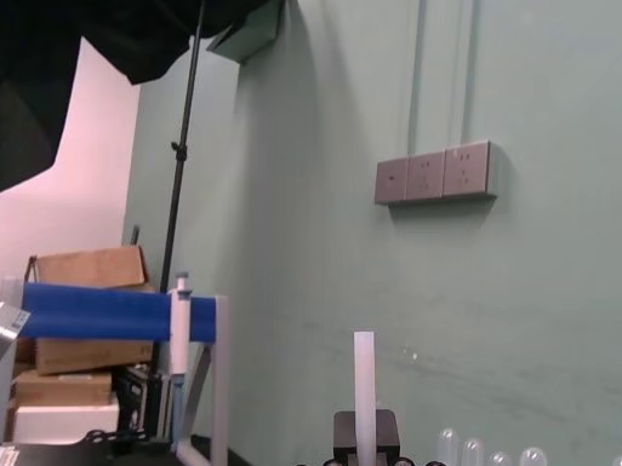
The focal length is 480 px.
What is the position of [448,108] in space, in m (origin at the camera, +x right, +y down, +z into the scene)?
(0.252, -0.230, 0.878)

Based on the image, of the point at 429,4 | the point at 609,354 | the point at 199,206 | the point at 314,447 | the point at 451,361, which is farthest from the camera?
the point at 199,206

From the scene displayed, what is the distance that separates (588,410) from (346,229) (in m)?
0.600

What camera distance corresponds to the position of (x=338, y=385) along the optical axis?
1018 millimetres

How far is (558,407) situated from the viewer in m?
0.639

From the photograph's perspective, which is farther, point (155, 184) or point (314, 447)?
point (155, 184)

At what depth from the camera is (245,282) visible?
55.52 inches

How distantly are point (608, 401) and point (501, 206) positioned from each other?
0.323 meters

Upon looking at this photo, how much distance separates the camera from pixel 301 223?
121.8 cm

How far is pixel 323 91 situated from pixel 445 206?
52.3cm

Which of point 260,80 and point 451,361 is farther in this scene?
point 260,80

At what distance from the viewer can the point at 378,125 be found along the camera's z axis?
1.028 meters

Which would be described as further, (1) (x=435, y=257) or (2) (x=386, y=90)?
(2) (x=386, y=90)

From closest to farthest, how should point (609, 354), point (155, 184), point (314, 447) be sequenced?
1. point (609, 354)
2. point (314, 447)
3. point (155, 184)

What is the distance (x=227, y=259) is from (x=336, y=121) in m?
0.606

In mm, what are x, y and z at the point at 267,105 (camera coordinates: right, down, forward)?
(-128, -377, 1442)

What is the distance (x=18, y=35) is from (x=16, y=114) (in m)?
0.191

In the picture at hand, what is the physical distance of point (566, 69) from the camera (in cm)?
70.3

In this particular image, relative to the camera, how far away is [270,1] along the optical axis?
4.759 ft

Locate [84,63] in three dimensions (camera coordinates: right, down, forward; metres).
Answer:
(-1.119, -0.838, 2.443)

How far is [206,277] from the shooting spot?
1.635 metres

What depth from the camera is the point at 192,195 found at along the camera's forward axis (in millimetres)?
1828

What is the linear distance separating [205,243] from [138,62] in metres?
0.637
